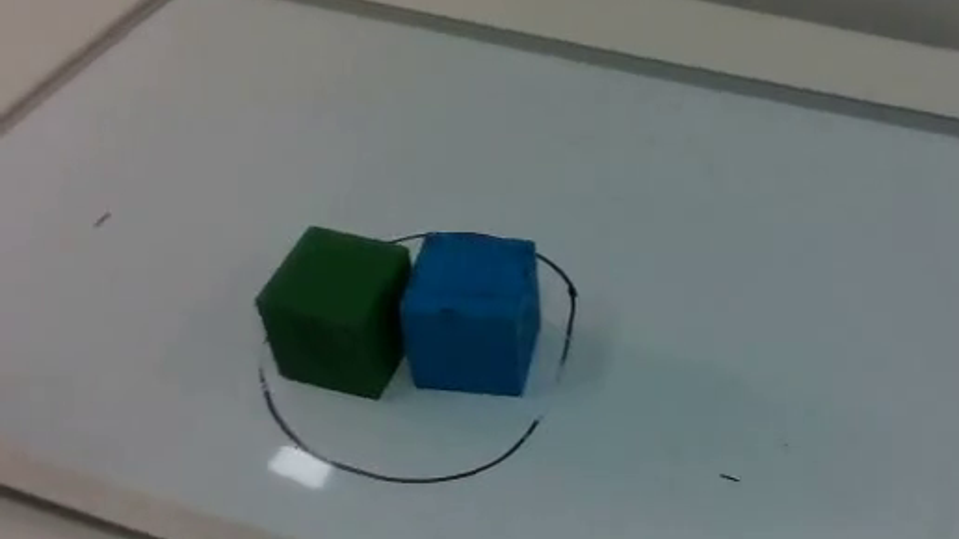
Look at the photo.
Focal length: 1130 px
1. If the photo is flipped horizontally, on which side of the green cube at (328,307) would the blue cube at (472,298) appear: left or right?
Left
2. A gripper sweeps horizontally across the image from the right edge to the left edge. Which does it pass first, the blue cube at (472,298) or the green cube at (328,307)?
The blue cube
